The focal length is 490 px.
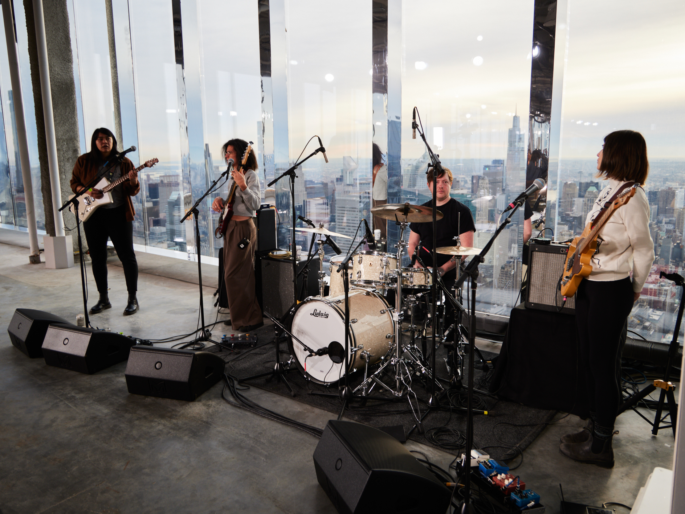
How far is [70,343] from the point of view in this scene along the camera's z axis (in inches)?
147

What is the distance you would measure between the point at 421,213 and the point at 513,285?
172cm

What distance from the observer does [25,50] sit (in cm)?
884

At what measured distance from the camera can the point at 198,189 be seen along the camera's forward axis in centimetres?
655

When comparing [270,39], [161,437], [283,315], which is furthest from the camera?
[270,39]

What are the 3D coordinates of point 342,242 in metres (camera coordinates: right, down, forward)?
(0.00, -0.16, 5.29)

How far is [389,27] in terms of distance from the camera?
4.56m

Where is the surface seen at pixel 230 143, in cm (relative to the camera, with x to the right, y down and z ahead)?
(-103, -104, 445)

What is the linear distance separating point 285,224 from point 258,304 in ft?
4.05

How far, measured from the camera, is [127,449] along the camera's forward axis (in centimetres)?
270

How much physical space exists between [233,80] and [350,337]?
4.09 m

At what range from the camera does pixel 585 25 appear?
3695 mm

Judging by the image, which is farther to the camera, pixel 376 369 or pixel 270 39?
pixel 270 39

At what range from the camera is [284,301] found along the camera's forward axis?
4.84 m

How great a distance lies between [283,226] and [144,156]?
2925 mm

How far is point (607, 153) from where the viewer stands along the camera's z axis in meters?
2.35

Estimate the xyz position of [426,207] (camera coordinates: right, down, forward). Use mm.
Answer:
(529, -310, 3082)

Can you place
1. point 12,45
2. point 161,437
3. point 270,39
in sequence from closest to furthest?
point 161,437, point 270,39, point 12,45

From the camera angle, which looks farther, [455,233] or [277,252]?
[277,252]

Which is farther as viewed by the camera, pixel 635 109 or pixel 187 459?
pixel 635 109

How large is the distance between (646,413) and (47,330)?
14.3ft

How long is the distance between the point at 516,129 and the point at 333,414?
278 cm

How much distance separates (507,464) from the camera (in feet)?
8.34
